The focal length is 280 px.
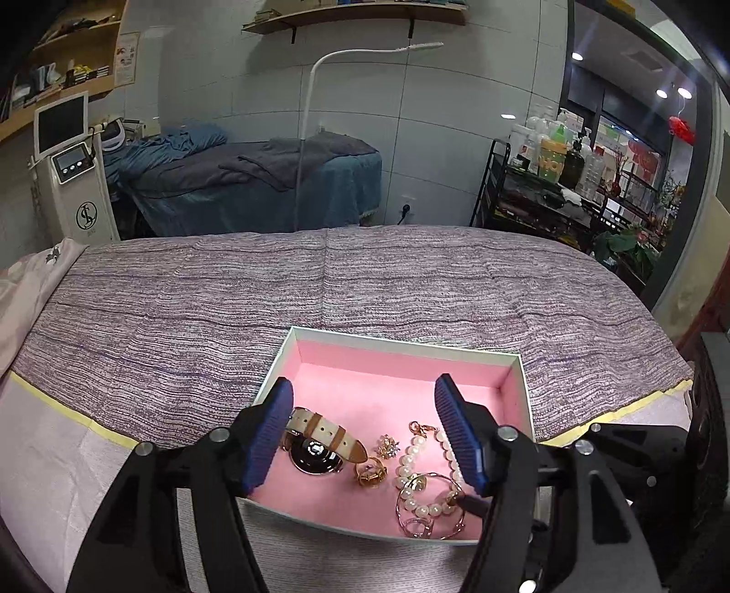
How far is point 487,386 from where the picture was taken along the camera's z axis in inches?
9.48

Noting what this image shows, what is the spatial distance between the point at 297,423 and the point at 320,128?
5.202 feet

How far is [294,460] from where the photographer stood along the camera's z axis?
0.612ft

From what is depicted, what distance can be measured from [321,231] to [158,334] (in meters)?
0.328

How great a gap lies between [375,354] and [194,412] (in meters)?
0.176

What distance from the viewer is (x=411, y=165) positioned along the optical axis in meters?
1.268

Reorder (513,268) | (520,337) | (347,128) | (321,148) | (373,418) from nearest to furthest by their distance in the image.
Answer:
(373,418)
(520,337)
(513,268)
(321,148)
(347,128)

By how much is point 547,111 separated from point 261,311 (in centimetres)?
140.2

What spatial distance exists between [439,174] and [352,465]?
1364 millimetres

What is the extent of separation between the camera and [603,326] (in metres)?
0.336

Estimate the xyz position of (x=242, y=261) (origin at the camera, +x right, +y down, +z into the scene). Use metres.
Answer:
(-0.189, -0.072, 0.401)

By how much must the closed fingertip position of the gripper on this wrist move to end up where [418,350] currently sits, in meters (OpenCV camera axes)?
(0.045, 0.000, 0.096)

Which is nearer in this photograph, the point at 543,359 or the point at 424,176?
the point at 543,359

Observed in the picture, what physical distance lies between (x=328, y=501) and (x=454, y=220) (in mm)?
1417

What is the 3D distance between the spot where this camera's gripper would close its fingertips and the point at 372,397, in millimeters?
118

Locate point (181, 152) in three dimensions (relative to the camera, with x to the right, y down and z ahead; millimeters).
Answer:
(-1052, -895, 1168)

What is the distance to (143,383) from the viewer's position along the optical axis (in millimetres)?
218

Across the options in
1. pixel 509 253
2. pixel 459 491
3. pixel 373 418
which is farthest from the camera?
pixel 509 253

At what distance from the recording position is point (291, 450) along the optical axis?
19.2cm

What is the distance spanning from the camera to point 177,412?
0.206 metres

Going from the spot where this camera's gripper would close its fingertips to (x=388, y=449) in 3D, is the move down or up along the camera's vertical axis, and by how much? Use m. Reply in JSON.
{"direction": "down", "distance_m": 0.076}

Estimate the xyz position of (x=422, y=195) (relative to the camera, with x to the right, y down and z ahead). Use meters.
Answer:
(0.299, -0.579, 1.342)

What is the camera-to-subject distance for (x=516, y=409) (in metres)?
0.193

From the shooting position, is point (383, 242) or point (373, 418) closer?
point (373, 418)

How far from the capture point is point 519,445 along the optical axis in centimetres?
7.0

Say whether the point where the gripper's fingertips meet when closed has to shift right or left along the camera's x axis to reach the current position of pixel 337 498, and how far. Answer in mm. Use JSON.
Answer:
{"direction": "left", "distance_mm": 19}
